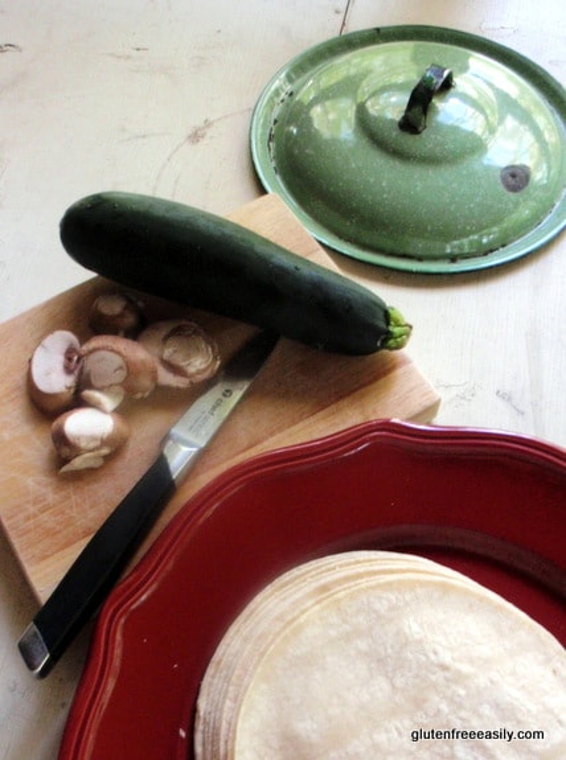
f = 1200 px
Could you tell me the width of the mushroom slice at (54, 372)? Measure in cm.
Close to 2.7 centimeters.

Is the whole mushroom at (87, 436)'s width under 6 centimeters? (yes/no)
Yes

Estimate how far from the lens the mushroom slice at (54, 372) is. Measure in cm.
That's 63.2 centimeters.

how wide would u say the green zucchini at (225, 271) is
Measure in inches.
Best guess: 1.9 inches.

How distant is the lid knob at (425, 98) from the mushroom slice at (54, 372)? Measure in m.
Close to 0.275 meters.

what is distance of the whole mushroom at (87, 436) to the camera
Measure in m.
Maybe 0.605 meters.

